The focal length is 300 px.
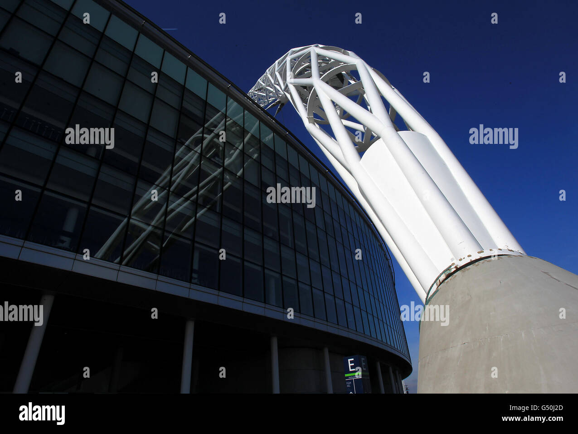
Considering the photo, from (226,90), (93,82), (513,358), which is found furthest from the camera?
(226,90)

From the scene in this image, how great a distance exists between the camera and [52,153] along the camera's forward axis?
10.6 m

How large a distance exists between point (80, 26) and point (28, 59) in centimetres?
355

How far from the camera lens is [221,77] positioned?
19.3 metres

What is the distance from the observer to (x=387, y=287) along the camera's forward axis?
34.2m

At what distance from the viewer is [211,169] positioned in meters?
15.7

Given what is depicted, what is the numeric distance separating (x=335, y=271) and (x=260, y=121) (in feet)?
39.6

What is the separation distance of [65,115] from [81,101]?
3.44ft

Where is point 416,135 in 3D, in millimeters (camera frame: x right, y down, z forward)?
(3004, -1920, 7003)

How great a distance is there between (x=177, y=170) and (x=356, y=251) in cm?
1766

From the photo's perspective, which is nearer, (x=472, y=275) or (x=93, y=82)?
(x=472, y=275)

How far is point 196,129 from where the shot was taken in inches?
641

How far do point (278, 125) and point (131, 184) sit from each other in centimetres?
1301

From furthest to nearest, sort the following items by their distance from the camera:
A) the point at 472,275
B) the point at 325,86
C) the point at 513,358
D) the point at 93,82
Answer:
the point at 93,82 → the point at 325,86 → the point at 472,275 → the point at 513,358

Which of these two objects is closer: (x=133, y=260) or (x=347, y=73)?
(x=133, y=260)

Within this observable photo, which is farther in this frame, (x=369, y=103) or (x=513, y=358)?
(x=369, y=103)

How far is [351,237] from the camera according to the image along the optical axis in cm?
2680

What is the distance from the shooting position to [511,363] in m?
3.20

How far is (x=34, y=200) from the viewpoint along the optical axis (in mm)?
9675

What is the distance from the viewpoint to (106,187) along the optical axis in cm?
1148

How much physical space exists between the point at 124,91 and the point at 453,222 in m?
14.8

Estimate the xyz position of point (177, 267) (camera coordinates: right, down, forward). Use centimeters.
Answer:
(-453, 204, 1220)
